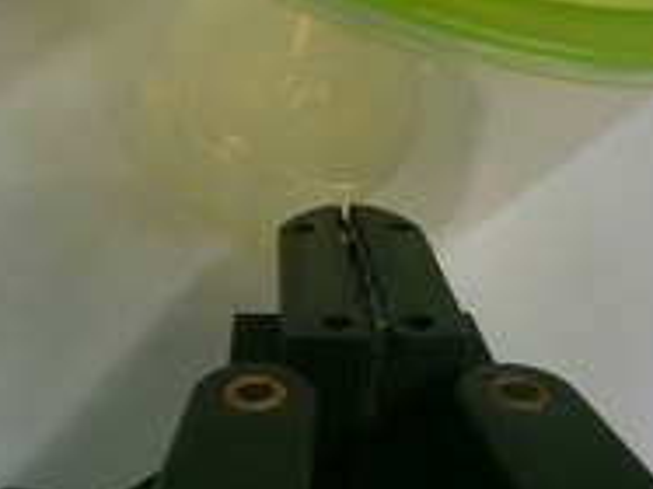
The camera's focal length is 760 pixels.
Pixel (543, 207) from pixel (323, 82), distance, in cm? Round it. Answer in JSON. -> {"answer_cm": 5}
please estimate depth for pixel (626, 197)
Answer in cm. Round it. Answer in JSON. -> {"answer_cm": 16}
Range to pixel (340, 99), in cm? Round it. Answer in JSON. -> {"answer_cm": 14}
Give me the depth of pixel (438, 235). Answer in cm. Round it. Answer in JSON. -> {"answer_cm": 13}
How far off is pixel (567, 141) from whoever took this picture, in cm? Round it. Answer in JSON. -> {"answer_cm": 16}
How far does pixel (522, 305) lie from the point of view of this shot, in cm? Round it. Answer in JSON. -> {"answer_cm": 14}
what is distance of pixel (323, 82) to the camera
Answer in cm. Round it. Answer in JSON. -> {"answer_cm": 14}
